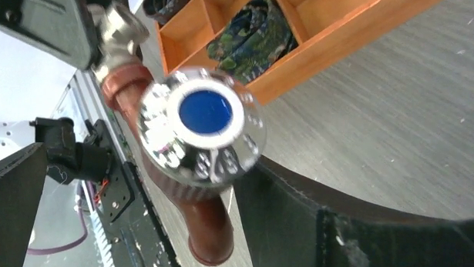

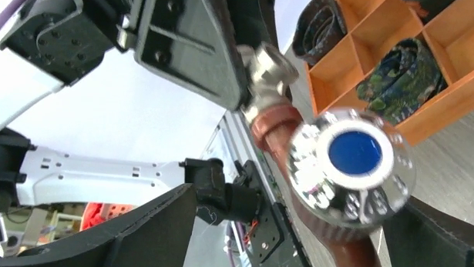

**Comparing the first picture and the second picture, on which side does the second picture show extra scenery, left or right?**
left

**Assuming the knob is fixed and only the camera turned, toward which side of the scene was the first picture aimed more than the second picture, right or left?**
right

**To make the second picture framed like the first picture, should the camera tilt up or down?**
down

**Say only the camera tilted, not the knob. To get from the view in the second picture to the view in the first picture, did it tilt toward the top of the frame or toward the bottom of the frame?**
toward the bottom of the frame

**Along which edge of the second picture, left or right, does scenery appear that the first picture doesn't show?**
left

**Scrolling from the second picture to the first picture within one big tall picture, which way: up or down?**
down

